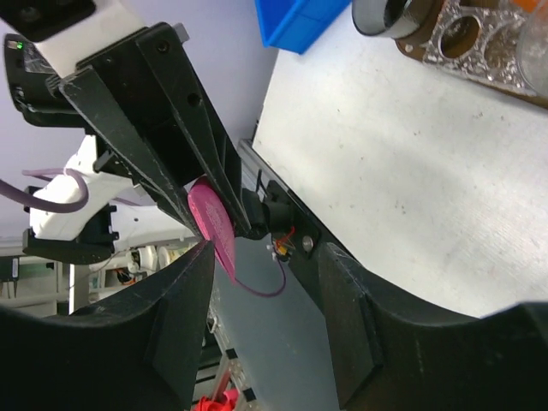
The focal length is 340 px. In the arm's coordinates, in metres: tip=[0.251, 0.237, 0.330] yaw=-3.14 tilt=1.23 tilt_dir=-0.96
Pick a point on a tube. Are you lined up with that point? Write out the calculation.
Tube: pixel (212, 226)
Spot straight below the gripper: right of the image
Error right in the image: about -0.029 m
Error up in the image: about 0.008 m
Image right, in the arm's axes = (cos(yaw), sin(yaw)) = (cos(-3.14), sin(-3.14)) = (-1.000, -0.002)
Image up, in the arm's axes = (-sin(yaw), cos(yaw)) = (0.002, -1.000)
Move = error right * image right + error up * image up = -0.029 * (-1.000, -0.002) + 0.008 * (0.002, -1.000) = (0.029, -0.008) m
Goal = tip + move = (0.251, 0.237) + (0.029, -0.008) = (0.280, 0.229) m
Length of the move = sqrt(0.029^2 + (-0.008)^2) = 0.030 m
Lined up (within 0.02 m)? 0.030 >= 0.02, so no
